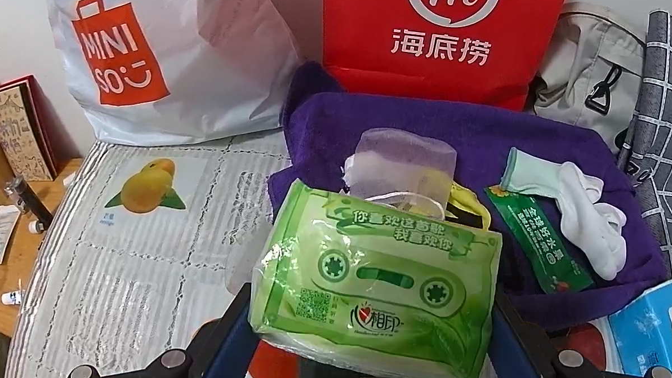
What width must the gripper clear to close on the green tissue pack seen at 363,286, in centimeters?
Approx. 5.0 cm

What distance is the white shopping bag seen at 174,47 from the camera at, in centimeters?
Approx. 20.2 cm

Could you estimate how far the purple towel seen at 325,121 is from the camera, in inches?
Approx. 12.1 in

